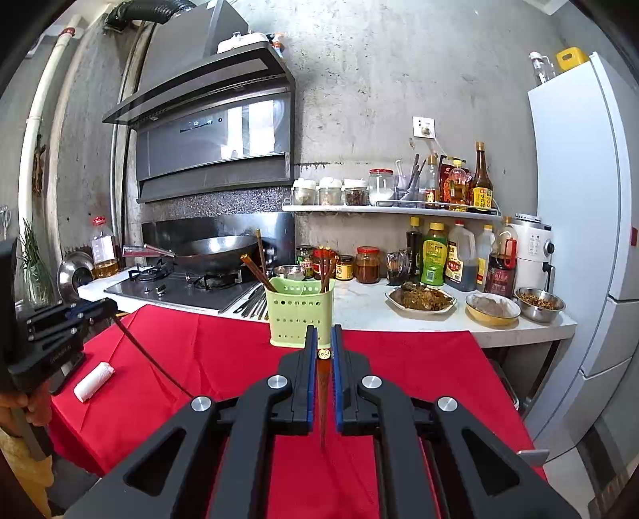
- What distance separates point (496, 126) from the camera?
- The camera is 0.704 metres from point (496, 126).
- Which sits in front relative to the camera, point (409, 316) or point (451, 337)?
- Point (451, 337) is closest.
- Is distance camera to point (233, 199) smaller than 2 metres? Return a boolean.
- True
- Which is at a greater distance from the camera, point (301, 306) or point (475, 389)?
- Point (301, 306) lies farther out.
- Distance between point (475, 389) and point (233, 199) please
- My estimate is 1.080 metres.
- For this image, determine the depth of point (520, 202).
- Around 0.778 metres.
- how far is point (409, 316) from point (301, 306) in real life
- It's about 0.336 metres.
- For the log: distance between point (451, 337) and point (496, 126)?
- Roughly 0.902 metres.
